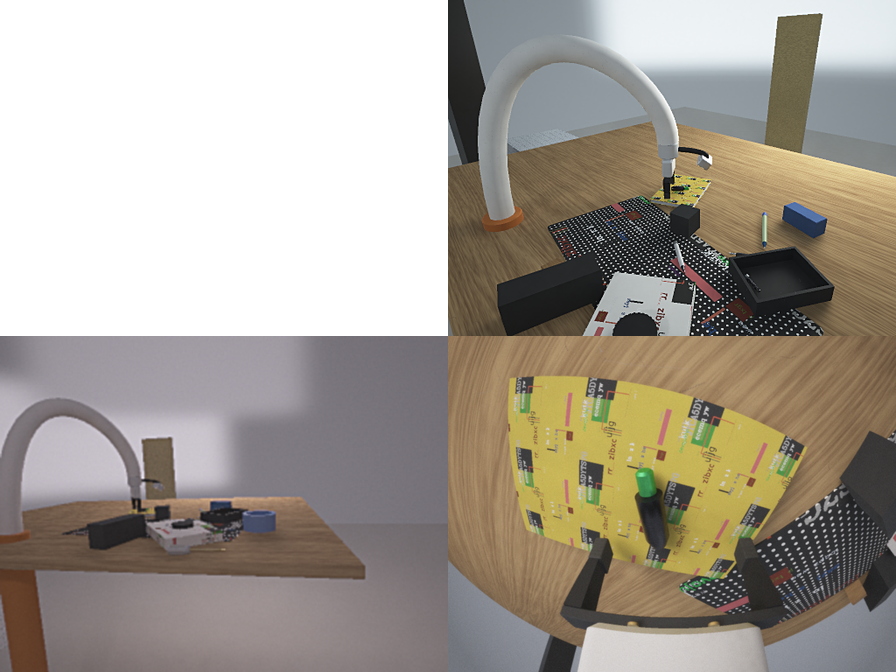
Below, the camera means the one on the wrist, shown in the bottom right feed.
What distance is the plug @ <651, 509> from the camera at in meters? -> 0.093
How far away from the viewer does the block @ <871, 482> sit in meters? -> 0.074
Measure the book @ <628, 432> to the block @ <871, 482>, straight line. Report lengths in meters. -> 0.158
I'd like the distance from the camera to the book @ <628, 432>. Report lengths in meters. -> 0.085
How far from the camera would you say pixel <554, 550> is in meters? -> 0.162
